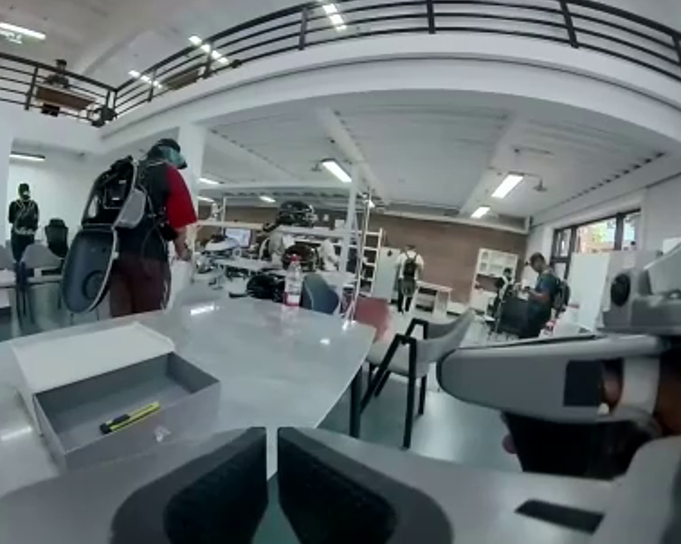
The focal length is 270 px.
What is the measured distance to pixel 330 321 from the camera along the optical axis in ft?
3.382

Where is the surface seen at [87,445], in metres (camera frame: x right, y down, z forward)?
(-0.235, 0.169, 0.157)

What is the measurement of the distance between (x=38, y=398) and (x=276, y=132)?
4.000m

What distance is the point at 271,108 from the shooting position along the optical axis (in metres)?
2.512

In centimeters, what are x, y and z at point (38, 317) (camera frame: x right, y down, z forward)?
(-302.3, 41.1, 167.3)

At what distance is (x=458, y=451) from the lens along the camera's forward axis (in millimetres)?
1488

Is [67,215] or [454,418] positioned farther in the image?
[67,215]

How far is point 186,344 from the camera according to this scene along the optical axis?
580 millimetres

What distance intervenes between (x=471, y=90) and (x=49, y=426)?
8.717ft

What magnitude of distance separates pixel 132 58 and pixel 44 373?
513.8cm

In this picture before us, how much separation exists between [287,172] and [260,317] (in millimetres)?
4617

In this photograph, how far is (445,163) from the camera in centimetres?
405.6

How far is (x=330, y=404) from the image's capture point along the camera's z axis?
462 mm

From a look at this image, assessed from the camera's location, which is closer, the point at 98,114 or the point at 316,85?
the point at 316,85

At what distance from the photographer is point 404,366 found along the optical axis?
55.66 inches

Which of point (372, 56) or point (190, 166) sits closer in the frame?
point (372, 56)

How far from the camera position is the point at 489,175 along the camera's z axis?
4075mm

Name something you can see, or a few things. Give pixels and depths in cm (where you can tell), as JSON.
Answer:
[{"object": "knife", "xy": [132, 420]}, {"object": "box", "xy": [81, 353], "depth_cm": 28.9}]
